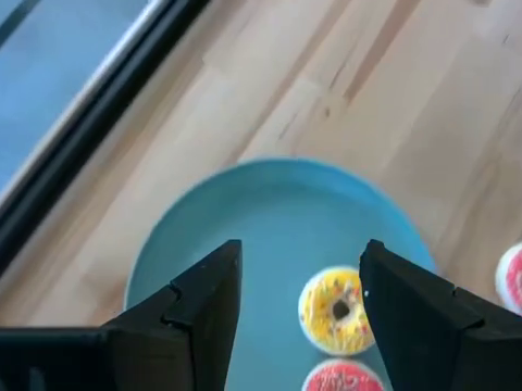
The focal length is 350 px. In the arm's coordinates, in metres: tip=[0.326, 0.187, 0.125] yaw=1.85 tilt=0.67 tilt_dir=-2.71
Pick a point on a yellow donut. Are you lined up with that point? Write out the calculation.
Yellow donut: at (337, 310)
Spot straight below the gripper: (313, 284)
Gap right in the image ≈ 0.014 m
Gap up in the image ≈ -0.014 m
Image right, in the arm's axes = (cos(yaw), sin(yaw)) = (cos(1.85), sin(1.85)) = (-0.276, 0.961)
Image up, in the arm's axes = (-sin(yaw), cos(yaw)) = (-0.961, -0.276)
Move = gap right × image right + gap up × image up = 0.014 × (-0.276, 0.961) + (-0.014) × (-0.961, -0.276) = (0.010, 0.017) m
Target = tip + move = (0.326, 0.187) + (0.010, 0.017) = (0.336, 0.204) m
Distance to move = √(0.010² + 0.017²) = 0.01972 m
Lined up (within 0.02 m)? 0.01972 < 0.02, so yes
